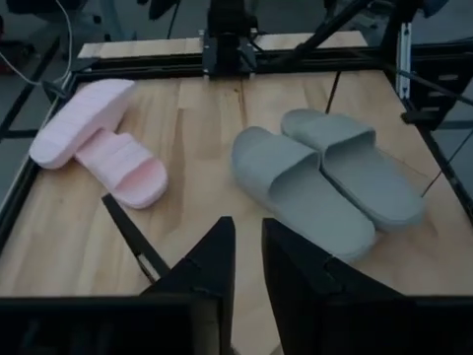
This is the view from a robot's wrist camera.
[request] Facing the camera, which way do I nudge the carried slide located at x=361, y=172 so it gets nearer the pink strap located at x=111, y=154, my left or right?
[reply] right
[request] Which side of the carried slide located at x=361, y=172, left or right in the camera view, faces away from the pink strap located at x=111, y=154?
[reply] right
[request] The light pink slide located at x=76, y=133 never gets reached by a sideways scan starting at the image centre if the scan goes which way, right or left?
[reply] right
